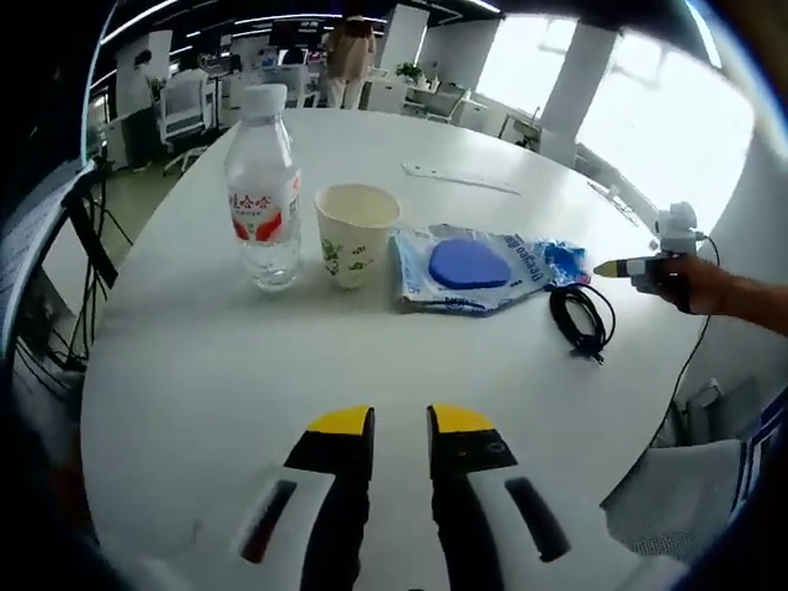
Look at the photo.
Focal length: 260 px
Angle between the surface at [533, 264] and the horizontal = 27 deg
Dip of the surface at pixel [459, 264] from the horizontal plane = 2 deg
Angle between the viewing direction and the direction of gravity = 41 deg
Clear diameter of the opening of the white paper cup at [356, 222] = 62 mm
